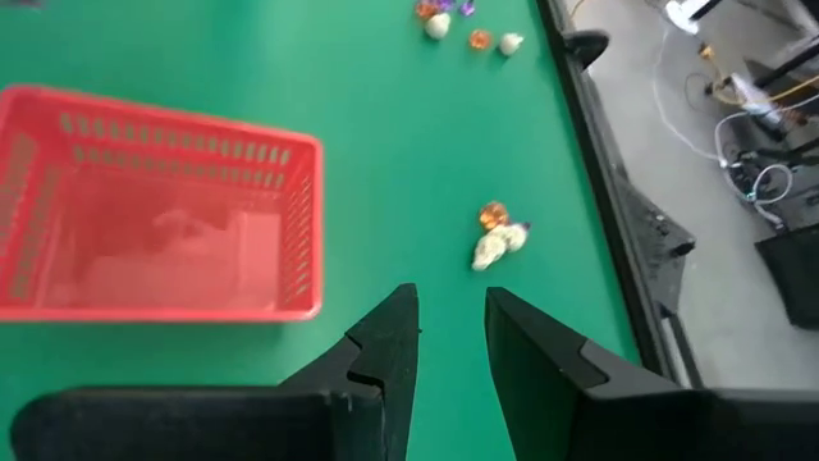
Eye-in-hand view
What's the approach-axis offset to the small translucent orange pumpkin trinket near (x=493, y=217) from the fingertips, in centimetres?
25.2
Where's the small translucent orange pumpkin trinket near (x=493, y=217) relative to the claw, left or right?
right
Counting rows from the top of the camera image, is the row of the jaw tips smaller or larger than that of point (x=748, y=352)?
smaller
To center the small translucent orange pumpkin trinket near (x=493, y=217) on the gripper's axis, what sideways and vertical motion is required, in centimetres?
right: 5.8 / down: 6.1
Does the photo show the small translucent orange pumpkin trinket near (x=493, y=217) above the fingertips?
yes
